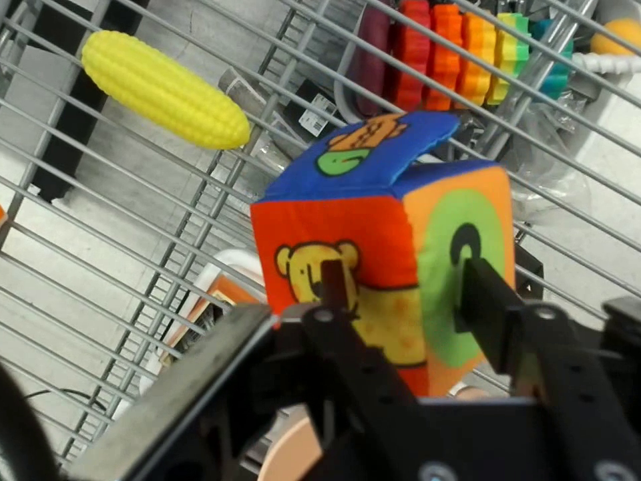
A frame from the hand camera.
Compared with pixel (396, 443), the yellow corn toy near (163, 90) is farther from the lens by 6.3 inches.
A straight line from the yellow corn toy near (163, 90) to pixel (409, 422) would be 8.1 inches long.
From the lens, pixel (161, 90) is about 9.3 inches away.
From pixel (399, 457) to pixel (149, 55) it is 9.0 inches.
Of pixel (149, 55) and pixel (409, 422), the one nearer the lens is pixel (409, 422).
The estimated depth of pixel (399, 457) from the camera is 2.9 inches.
